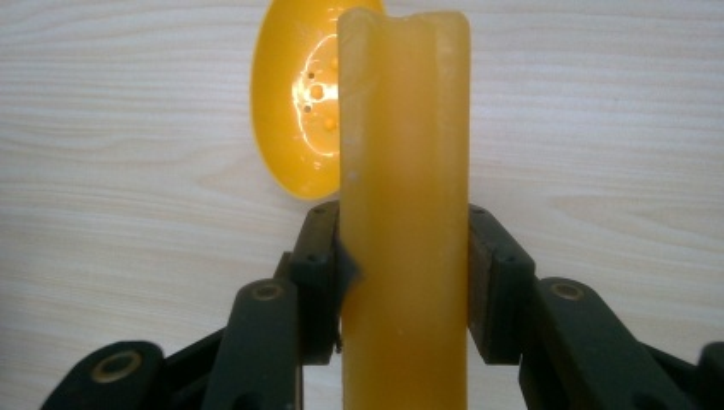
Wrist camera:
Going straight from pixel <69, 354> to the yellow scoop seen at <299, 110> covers 27.5 cm.
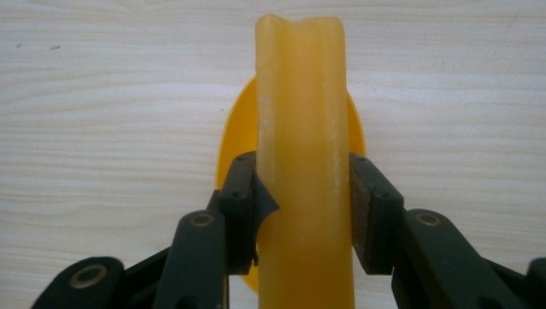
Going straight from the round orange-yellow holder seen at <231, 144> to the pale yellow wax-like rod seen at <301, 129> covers 7.7 cm.
